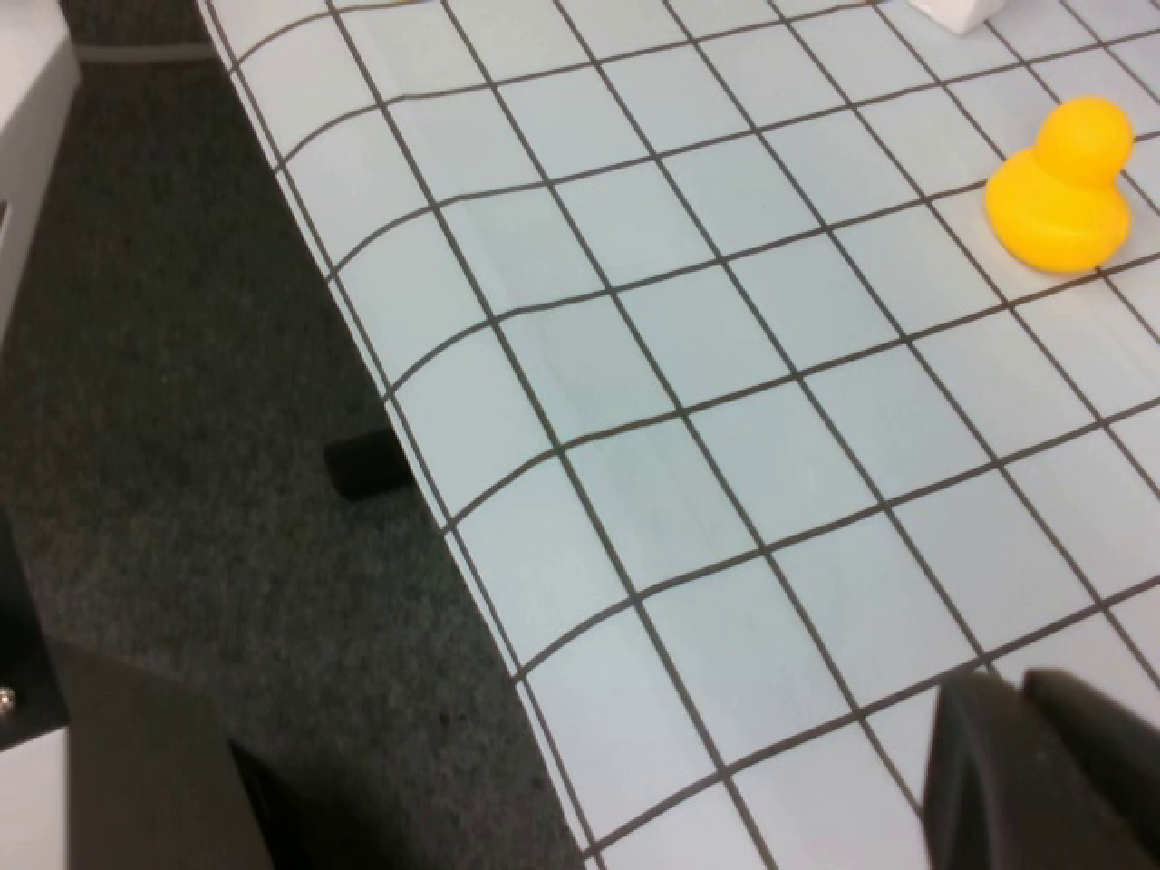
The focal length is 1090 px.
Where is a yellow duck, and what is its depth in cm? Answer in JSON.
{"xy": [1057, 209], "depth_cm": 34.5}
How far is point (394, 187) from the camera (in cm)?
34.8
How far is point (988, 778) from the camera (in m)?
0.09
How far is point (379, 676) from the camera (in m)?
0.95
